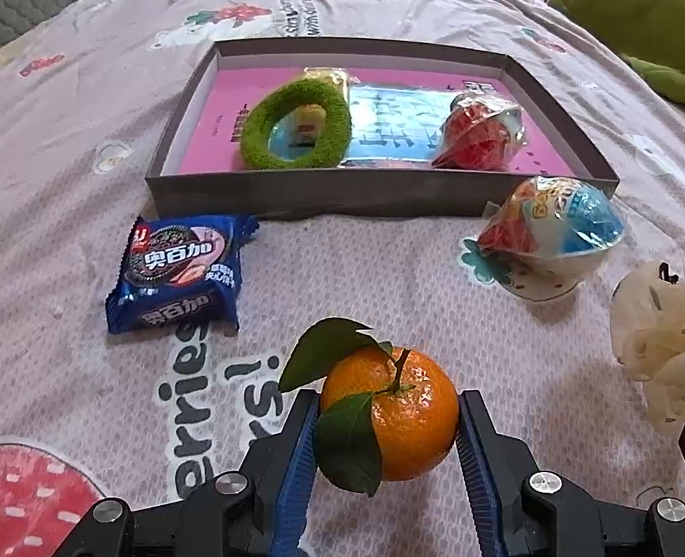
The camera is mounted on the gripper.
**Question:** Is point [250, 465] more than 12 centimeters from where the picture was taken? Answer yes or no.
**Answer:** No.

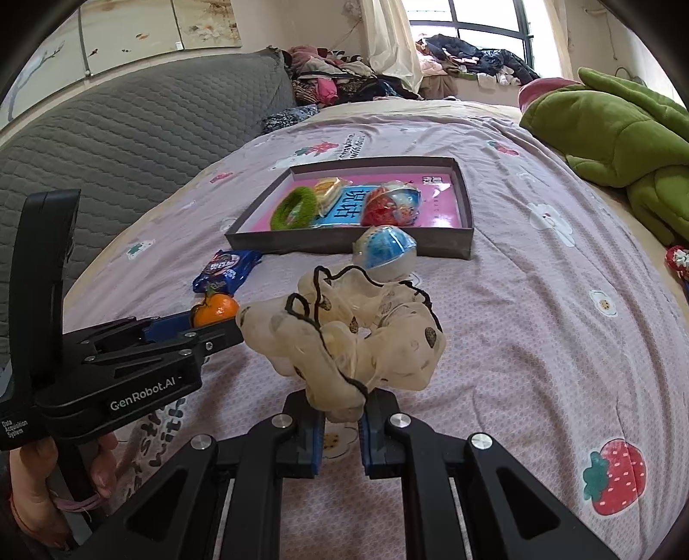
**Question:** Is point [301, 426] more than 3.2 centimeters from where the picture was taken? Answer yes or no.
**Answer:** Yes.

